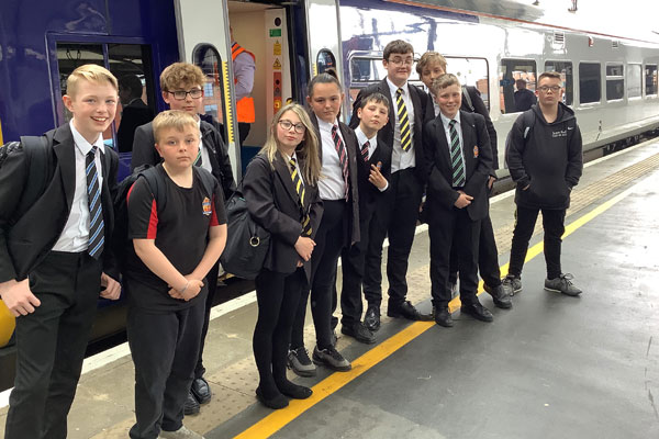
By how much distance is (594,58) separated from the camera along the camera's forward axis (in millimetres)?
12898

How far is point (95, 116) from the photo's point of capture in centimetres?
238

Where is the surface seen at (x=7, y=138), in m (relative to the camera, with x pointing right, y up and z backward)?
(-1.89, 0.47, -3.53)

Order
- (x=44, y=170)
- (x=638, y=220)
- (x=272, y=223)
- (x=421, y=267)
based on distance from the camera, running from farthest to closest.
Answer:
(x=638, y=220)
(x=421, y=267)
(x=272, y=223)
(x=44, y=170)

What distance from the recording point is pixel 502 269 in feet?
18.6

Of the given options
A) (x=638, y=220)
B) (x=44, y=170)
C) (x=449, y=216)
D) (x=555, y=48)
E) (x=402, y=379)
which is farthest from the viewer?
(x=555, y=48)

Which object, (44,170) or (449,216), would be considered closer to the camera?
(44,170)

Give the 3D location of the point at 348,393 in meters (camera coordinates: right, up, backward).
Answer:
(0.11, -0.99, -3.41)

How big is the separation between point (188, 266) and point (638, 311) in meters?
3.55

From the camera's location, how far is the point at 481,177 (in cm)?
427

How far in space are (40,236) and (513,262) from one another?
152 inches

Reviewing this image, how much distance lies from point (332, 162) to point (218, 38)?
5.94ft

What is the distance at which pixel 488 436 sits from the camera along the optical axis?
295 cm

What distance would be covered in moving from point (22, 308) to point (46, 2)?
2249 millimetres

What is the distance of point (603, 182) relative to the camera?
9945mm

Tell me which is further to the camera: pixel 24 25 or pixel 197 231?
pixel 24 25

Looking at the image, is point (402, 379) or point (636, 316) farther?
point (636, 316)

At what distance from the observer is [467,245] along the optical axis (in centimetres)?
441

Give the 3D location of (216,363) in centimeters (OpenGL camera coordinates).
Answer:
(-71, -92, -382)

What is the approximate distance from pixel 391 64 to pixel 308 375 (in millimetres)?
2153

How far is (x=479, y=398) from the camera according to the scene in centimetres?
331

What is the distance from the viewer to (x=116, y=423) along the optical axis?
3100 millimetres

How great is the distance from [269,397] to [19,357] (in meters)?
1.30
